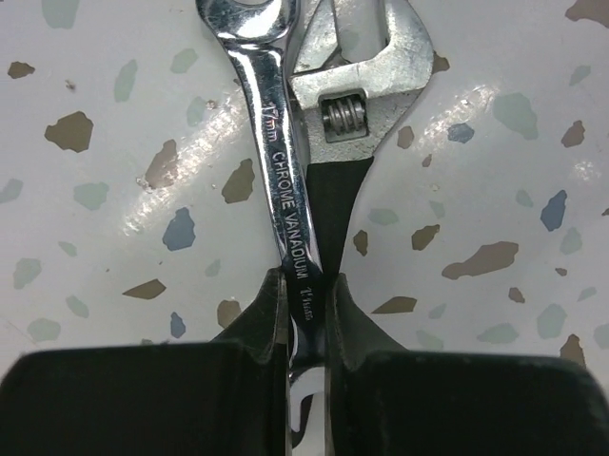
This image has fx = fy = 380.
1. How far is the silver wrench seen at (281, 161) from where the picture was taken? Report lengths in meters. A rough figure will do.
Estimated at 0.13 meters.
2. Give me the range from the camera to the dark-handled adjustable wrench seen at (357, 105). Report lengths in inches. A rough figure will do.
It's 5 inches away.
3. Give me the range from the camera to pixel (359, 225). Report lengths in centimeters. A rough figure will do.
15 centimeters, roughly.
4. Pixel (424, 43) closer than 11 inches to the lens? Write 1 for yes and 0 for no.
1
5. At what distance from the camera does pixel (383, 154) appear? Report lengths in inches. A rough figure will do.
The camera is 6 inches from pixel (383, 154).
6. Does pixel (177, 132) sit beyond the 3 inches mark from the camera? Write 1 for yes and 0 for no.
1
